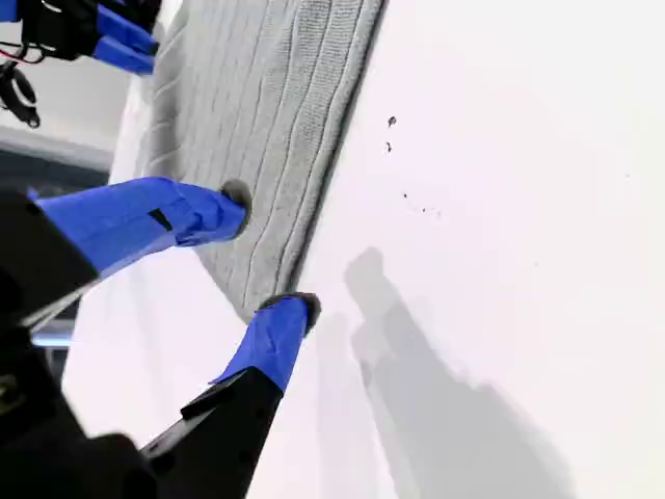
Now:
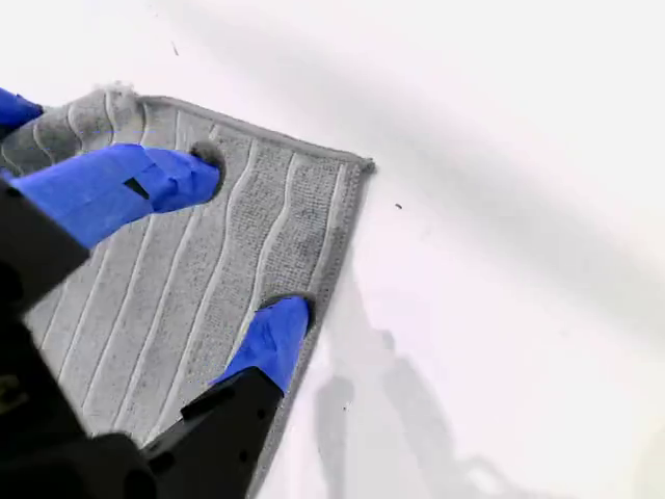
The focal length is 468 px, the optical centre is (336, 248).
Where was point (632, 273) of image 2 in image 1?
out of view
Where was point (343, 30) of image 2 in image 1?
out of view
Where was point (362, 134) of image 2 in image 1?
out of view
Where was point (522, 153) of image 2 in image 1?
out of view
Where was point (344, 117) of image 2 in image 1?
out of view
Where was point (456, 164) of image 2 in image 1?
out of view
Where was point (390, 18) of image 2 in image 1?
out of view
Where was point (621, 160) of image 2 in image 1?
out of view
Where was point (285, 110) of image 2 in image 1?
out of view
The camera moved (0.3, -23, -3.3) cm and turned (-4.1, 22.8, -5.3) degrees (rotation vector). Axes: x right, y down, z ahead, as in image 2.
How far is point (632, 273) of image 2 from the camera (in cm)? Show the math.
Same point in image 1: out of view, so can't triangulate
Depth by eye ≈ 13.9 cm
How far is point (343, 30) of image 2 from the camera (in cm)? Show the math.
Same point in image 1: out of view, so can't triangulate
Depth by eye ≈ 18.1 cm
